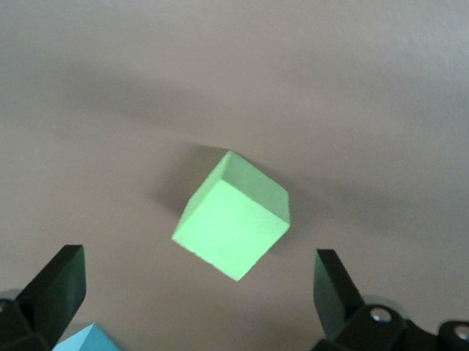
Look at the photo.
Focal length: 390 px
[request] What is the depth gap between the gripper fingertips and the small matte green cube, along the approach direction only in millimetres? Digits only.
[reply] 105
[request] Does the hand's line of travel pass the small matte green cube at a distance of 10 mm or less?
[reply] Nope.
